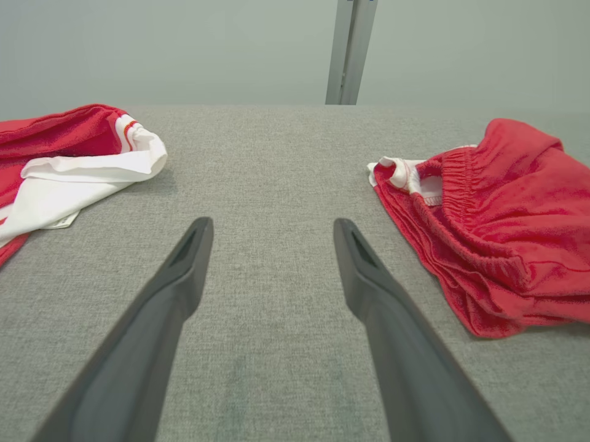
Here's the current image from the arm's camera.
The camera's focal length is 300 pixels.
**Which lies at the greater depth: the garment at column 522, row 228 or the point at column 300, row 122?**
the point at column 300, row 122

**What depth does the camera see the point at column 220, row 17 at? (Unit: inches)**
about 21.9 inches

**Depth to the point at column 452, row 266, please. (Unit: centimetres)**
about 19.0 centimetres

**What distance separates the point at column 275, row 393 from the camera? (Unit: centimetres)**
about 14.6 centimetres

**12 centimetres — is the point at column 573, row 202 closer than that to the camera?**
no

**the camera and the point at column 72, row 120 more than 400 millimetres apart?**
no

